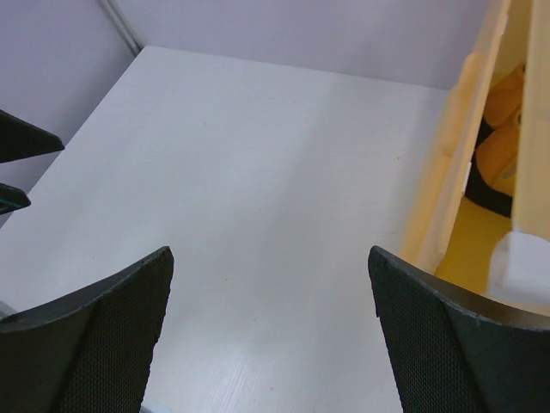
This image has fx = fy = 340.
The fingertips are 0.39 metres off the table.
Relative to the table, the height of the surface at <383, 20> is 0.13 metres.
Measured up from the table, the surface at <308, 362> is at 0.00 metres.
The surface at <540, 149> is 0.36 metres above the table.
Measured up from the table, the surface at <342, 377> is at 0.00 metres.
